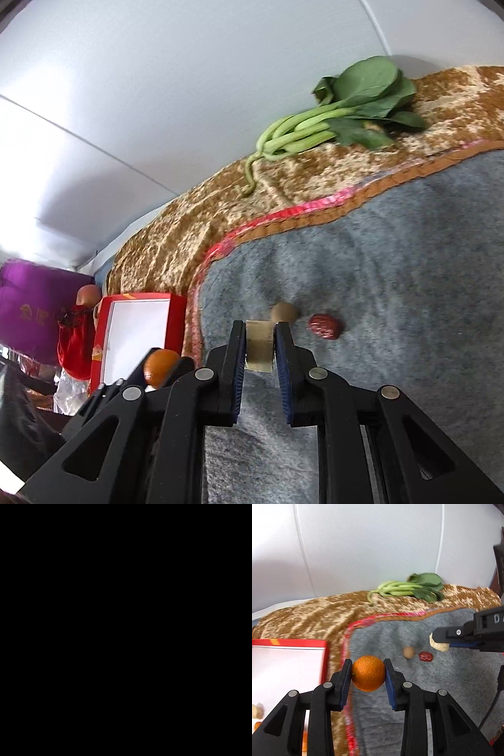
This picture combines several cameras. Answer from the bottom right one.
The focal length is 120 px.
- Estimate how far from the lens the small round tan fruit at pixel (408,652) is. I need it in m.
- About 0.204 m.
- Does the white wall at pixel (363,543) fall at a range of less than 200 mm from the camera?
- no
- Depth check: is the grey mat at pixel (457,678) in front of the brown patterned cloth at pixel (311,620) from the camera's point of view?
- yes
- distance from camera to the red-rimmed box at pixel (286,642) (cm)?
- Roughly 19.7 cm.
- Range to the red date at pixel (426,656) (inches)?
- I'd estimate 8.1 in.
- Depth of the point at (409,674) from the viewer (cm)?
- It's roughly 19.5 cm from the lens.
